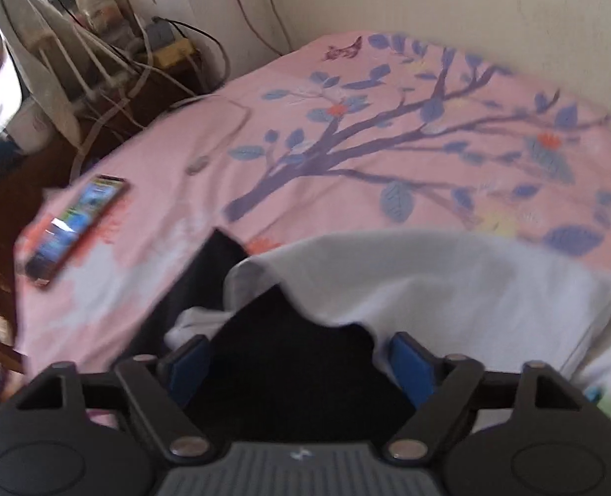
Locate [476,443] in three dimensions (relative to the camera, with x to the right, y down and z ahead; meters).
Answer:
(0.030, 0.034, 0.053)

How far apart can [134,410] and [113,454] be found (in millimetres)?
21

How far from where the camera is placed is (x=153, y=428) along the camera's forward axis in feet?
0.197

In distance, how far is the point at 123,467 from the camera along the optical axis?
4.6 cm

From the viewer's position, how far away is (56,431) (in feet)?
0.167

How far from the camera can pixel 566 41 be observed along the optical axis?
29.7cm

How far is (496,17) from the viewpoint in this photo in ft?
1.160

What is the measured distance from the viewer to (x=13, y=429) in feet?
0.155

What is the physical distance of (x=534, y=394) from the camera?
66 mm

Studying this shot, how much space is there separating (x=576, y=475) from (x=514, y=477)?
0.012 m

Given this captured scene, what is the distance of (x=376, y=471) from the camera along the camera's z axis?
5.0cm

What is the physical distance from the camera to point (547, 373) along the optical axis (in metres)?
0.075

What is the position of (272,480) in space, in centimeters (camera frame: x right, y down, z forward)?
(-0.5, 3.6, 4.8)

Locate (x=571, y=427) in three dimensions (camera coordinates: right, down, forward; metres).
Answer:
(0.053, 0.035, 0.052)

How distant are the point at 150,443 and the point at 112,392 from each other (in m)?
0.026

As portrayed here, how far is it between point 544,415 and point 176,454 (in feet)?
0.231
